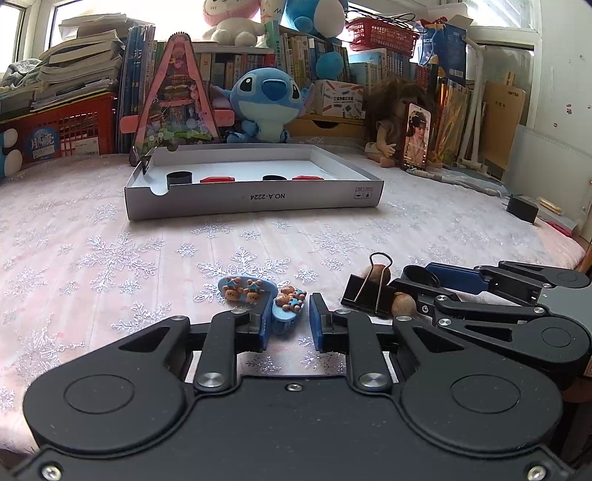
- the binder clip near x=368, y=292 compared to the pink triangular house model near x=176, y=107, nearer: binder clip
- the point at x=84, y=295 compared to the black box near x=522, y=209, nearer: point at x=84, y=295
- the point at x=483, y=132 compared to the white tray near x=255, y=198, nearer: white tray near x=255, y=198
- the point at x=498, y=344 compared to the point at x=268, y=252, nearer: point at x=498, y=344
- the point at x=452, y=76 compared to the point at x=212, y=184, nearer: point at x=212, y=184
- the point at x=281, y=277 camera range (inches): 7.8
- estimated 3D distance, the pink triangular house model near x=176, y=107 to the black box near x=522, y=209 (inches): 27.5
